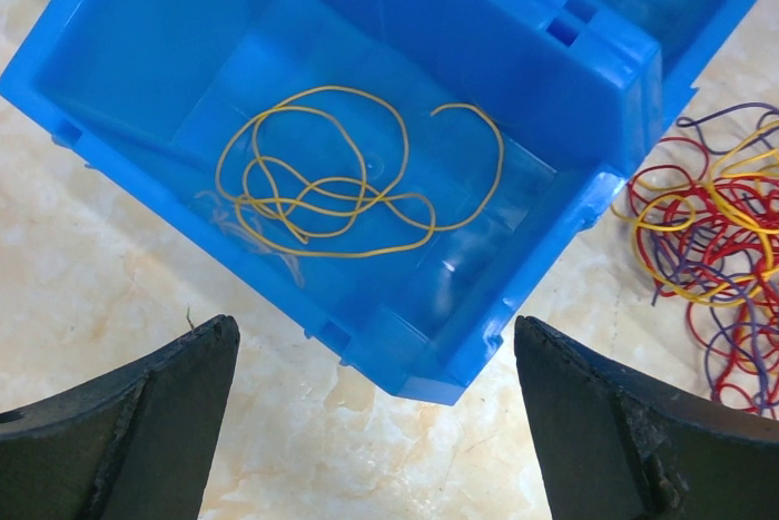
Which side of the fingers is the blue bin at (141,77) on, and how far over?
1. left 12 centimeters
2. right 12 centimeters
1.
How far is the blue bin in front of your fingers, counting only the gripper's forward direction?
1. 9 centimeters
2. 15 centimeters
2.
